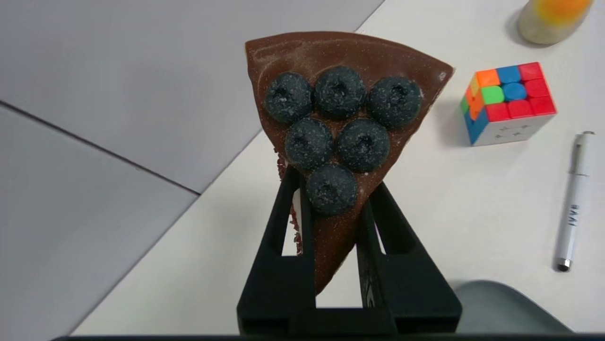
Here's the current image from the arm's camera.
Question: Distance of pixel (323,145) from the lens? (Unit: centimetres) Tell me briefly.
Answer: 9.9 centimetres, roughly.

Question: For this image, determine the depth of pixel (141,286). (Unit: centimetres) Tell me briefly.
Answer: Depth: 36.3 centimetres.

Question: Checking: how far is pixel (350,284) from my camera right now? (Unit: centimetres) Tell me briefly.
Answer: Depth: 31.0 centimetres.

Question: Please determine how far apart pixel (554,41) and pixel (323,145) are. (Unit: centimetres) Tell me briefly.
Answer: 38.5 centimetres or so.

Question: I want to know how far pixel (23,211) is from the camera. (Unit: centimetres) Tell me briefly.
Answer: It's 23.0 centimetres away.

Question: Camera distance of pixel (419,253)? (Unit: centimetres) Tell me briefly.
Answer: I'd say 8.2 centimetres.

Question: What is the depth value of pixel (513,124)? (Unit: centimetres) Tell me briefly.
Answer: Maybe 28.0 centimetres.

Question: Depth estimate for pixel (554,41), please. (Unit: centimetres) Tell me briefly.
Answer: Estimated at 33.4 centimetres.

